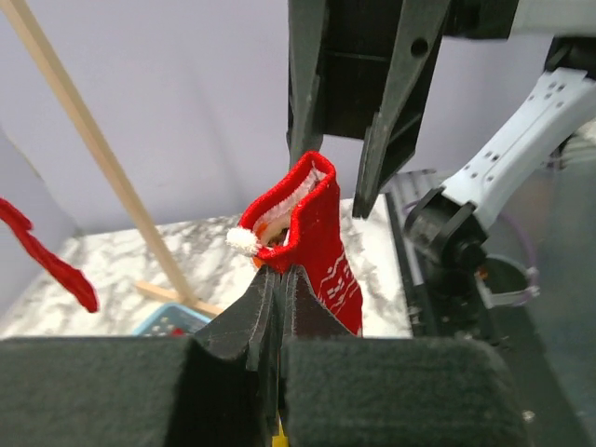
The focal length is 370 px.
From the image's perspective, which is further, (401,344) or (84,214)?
(84,214)

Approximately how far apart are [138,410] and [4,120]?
92.3 centimetres

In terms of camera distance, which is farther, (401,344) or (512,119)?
(512,119)

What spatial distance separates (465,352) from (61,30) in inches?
31.12

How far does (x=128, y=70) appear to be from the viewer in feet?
2.117

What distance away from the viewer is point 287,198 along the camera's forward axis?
0.531 feet

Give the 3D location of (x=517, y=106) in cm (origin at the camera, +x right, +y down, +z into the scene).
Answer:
(39.2, -22.0, 65.5)

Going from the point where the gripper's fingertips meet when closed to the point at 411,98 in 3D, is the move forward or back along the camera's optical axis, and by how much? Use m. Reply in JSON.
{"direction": "forward", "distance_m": 0.037}

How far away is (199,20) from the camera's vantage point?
1.936 feet

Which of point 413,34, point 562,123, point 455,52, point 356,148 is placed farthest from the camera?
point 356,148

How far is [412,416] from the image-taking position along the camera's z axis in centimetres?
3.0

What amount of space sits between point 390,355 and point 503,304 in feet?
1.700

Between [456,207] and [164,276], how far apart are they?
1.684 ft

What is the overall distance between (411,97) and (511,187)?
29.6 centimetres

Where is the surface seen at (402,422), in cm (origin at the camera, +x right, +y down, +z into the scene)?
(0.8, 1.6, 3.0)

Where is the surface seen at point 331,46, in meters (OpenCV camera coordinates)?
(0.016, -0.096, 0.192)

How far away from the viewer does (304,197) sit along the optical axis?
0.149 metres

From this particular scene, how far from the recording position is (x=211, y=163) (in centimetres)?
75.7

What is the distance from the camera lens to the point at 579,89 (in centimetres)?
38.9

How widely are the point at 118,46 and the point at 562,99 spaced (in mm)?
664

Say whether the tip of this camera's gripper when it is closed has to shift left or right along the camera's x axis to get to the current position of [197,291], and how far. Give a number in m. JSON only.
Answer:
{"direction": "left", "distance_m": 0.169}

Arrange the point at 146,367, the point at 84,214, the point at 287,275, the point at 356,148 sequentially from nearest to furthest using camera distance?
1. the point at 146,367
2. the point at 287,275
3. the point at 356,148
4. the point at 84,214

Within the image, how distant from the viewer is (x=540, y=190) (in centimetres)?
63.0

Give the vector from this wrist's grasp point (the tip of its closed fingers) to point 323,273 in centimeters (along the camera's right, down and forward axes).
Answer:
(1.8, 0.3, 2.7)

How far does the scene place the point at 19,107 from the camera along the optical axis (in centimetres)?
69.7

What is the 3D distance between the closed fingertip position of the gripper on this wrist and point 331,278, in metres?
0.045

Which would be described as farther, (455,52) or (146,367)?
(455,52)
